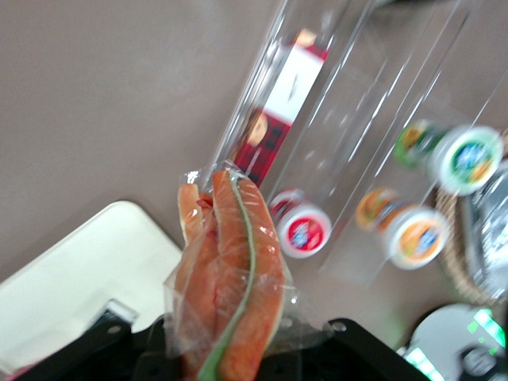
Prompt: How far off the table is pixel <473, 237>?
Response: Pixel <473, 237> is 36 mm above the table.

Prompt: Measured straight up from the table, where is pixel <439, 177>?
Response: Measured up from the table, pixel <439, 177> is at 226 mm.

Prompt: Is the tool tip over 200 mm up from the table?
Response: yes

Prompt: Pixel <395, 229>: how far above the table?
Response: Measured up from the table, pixel <395, 229> is at 225 mm.

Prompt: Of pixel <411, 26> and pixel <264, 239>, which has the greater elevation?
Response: Of pixel <411, 26> and pixel <264, 239>, pixel <264, 239> is higher.

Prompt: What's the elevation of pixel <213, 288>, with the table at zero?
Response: Pixel <213, 288> is 377 mm above the table.

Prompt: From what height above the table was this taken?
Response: The lens's height over the table is 463 mm.

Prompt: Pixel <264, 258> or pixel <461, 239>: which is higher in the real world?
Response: The one that's higher is pixel <264, 258>.

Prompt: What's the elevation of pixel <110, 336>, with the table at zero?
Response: Relative to the table, the height of pixel <110, 336> is 382 mm.

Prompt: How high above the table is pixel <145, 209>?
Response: Pixel <145, 209> is 0 mm above the table.

